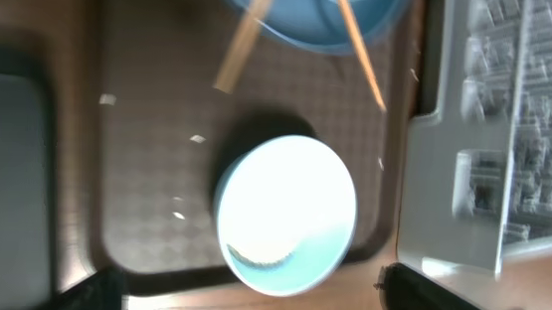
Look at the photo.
fingertips to the pale blue-white bowl at (291,172), forward component along the tool axis only (millimeters)? Roughly is fine. Format: JSON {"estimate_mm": 175}
The pale blue-white bowl at (291,172) sits on which side of the fingers, left or right? Format: JSON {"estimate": "right"}
